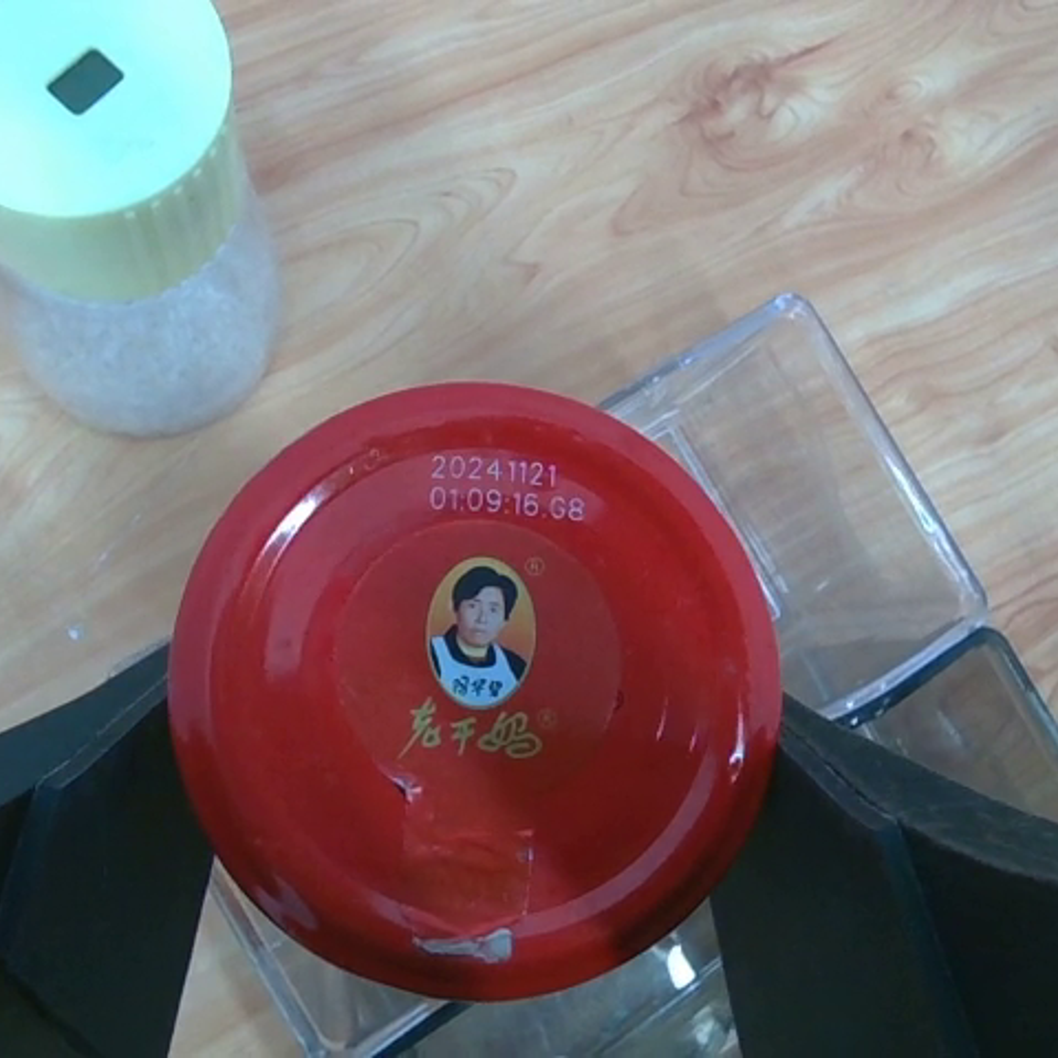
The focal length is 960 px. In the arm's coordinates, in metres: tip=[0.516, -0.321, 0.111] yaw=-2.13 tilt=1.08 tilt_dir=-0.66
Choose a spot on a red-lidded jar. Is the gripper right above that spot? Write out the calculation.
Red-lidded jar: at (474, 664)
Where the gripper would land: (457, 657)
Gap right in the image ≈ -0.007 m
Gap up in the image ≈ -0.004 m
Image right, in the arm's axes = (cos(yaw), sin(yaw)) = (cos(-2.13), sin(-2.13)) = (-0.531, -0.848)
Image up, in the arm's axes = (-sin(yaw), cos(yaw)) = (0.848, -0.531)
Move = gap right * image right + gap up * image up = -0.007 * (-0.531, -0.848) + (-0.004) * (0.848, -0.531) = (0.000, 0.008) m
New position = tip + move = (0.516, -0.321) + (0.000, 0.008) = (0.516, -0.313) m
Length of the move = sqrt(0.000^2 + 0.008^2) = 0.008 m
Lined up (within 0.02 m)? 0.008 < 0.02, so yes
